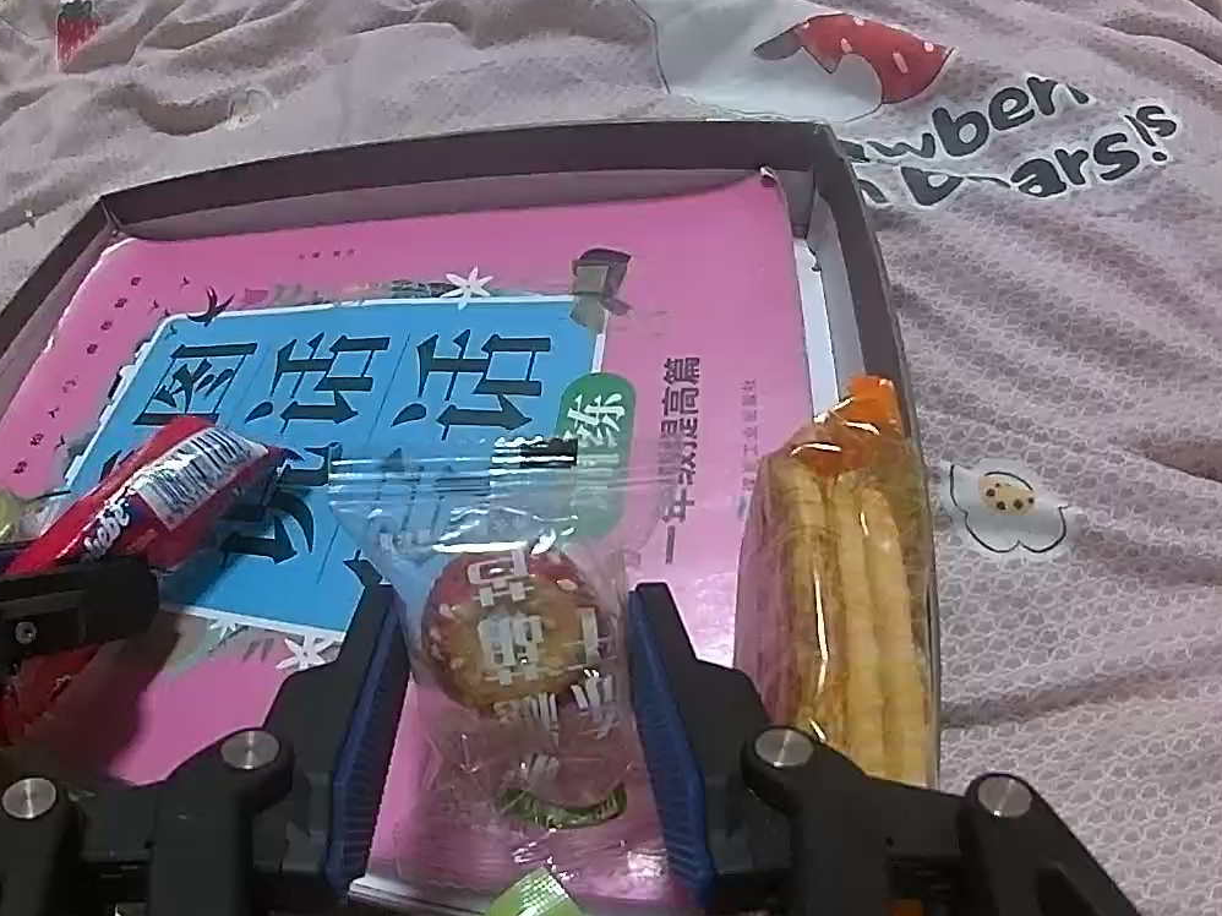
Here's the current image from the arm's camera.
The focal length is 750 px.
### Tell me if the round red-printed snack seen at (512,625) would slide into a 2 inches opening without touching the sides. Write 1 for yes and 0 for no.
1

